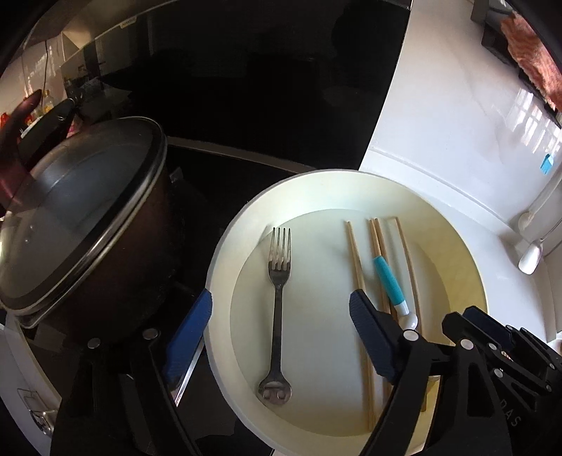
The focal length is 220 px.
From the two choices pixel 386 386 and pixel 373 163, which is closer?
pixel 386 386

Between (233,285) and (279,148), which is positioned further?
(279,148)

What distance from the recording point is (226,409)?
15.0cm

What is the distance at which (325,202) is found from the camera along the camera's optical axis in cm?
25.4

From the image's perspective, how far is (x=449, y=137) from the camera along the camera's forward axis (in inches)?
10.31

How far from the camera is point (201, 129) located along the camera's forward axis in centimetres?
34.2

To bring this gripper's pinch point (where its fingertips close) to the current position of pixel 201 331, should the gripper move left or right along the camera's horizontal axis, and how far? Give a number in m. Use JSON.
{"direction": "left", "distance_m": 0.039}

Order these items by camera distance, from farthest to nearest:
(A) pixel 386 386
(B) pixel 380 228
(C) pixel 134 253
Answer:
(B) pixel 380 228 → (A) pixel 386 386 → (C) pixel 134 253

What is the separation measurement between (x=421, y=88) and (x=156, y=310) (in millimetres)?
437

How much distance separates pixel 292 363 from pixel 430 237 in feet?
0.73

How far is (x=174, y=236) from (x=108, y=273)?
0.232 feet

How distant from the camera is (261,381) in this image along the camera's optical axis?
153 mm

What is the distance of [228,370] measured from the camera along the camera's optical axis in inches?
5.07

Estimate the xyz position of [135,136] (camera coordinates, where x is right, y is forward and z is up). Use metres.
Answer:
(-0.130, 0.144, 0.087)

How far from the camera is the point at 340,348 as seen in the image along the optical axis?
0.575ft

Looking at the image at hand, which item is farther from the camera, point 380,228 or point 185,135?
point 185,135

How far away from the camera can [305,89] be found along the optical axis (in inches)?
9.27

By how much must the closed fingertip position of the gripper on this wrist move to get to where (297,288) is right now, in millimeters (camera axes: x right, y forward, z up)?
(16, 76, -18)

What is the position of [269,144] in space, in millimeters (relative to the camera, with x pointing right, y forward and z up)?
(-20, 328, 146)

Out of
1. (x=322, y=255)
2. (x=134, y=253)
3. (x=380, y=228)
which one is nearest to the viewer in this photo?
(x=134, y=253)

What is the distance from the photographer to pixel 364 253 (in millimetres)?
235

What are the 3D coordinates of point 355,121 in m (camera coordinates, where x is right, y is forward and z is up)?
(0.098, 0.248, 0.152)

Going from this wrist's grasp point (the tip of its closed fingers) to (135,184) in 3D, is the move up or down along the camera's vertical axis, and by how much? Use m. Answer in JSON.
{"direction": "up", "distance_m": 0.061}

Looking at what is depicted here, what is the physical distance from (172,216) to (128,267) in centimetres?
5.8

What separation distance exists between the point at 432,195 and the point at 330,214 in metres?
0.26

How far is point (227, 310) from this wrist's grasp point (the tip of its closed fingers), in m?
0.08

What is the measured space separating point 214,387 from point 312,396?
0.09 metres
